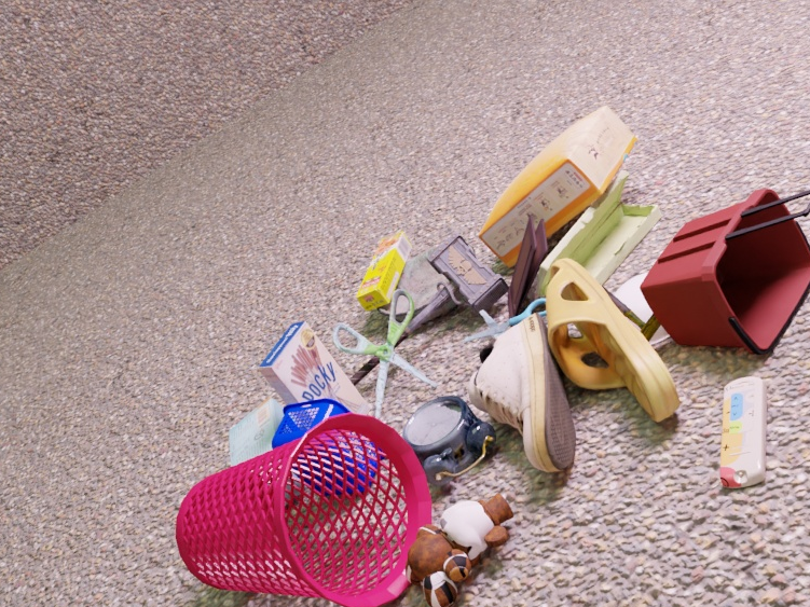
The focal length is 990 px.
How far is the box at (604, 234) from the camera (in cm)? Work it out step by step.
Opposite edges: (627, 179), (534, 287)
Real span across the line of sight ≈ 17.8 cm
Span in pixels = √((627 − 534)² + (287 − 179)²) = 143 px
Depth = focal length × real span / span in pixels = 990 × 17.8 / 143 = 123.2 cm
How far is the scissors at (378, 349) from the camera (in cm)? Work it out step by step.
Opposite edges: (333, 328), (382, 414)
Real span across the line of sight ≈ 12.4 cm
Span in pixels = √((382 − 333)² + (414 − 328)²) = 99 px
Depth = focal length × real span / span in pixels = 990 × 12.4 / 99 = 124.0 cm
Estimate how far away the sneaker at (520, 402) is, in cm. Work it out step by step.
Opposite edges: (509, 327), (553, 472)
Real span across the line of sight ≈ 16.0 cm
Span in pixels = √((553 − 509)² + (472 − 327)²) = 152 px
Depth = focal length × real span / span in pixels = 990 × 16.0 / 152 = 104.2 cm
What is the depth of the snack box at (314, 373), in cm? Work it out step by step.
Opposite edges: (294, 322), (363, 413)
Real span across the line of sight ≈ 13.7 cm
Span in pixels = √((363 − 294)² + (413 − 322)²) = 114 px
Depth = focal length × real span / span in pixels = 990 × 13.7 / 114 = 119.0 cm
